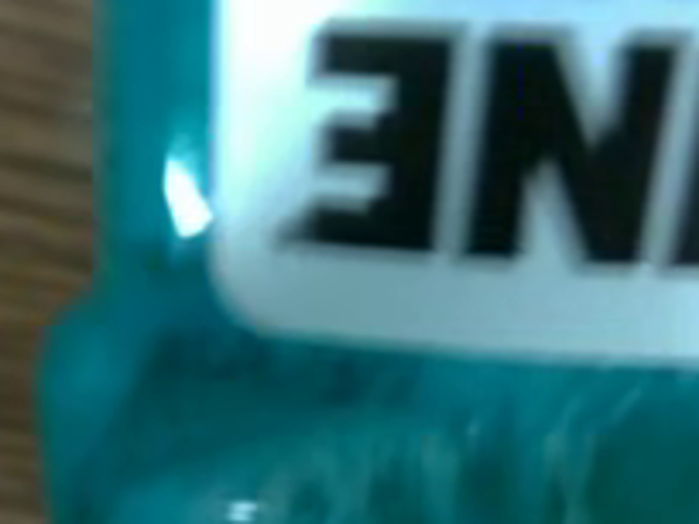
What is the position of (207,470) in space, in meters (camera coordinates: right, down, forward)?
(-0.008, 0.011, 0.060)

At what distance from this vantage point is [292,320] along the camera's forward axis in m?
0.06

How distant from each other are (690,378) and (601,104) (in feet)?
0.05

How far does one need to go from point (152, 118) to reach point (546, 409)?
2.7 centimetres

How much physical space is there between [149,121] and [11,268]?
0.79 inches

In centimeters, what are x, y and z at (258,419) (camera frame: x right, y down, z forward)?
(-0.5, 0.9, 6.1)

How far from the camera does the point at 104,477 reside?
0.06m

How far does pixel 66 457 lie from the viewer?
68 millimetres

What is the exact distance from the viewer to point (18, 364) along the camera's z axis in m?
0.08

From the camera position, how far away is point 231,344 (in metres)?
0.06

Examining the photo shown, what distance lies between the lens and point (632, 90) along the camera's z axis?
2.32 inches

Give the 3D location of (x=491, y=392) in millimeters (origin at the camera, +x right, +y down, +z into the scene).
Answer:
(7, 7, 60)

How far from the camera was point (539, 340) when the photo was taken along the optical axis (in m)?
0.06

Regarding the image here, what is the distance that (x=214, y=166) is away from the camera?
6.1 cm

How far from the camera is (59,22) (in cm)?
7.4

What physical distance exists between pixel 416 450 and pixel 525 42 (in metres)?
0.02
